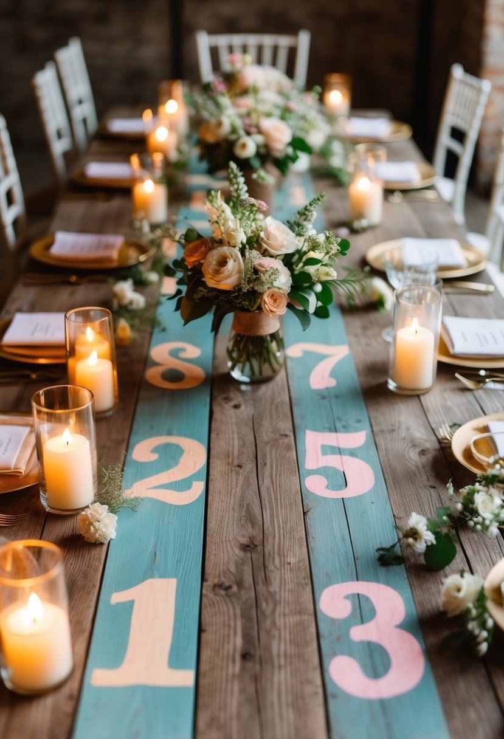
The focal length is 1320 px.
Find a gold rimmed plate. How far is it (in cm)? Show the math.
Location: (123, 259)
Opposite edges: (30, 254), (149, 256)
Apparent size = √((149 − 30)² + (256 − 254)²) = 119 px
True size ≈ 27.6 cm
Depth = focal length × true size ÷ apparent size = 1320 × 27.6 ÷ 119 = 306.2 cm
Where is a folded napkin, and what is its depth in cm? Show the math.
Location: (86, 246)
Opposite edges: (51, 246), (120, 246)
Apparent size = 120 − 51 = 69 px
True size ≈ 16.2 cm
Depth = focal length × true size ÷ apparent size = 1320 × 16.2 ÷ 69 = 309.9 cm
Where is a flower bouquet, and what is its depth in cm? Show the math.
Location: (257, 276)
Opposite edges: (232, 161), (261, 379)
Apparent size = √((261 − 232)² + (379 − 161)²) = 220 px
True size ≈ 39.8 cm
Depth = focal length × true size ÷ apparent size = 1320 × 39.8 ÷ 220 = 238.8 cm
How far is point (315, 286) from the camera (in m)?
2.404
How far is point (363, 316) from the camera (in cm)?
280.3
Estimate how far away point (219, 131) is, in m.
3.248
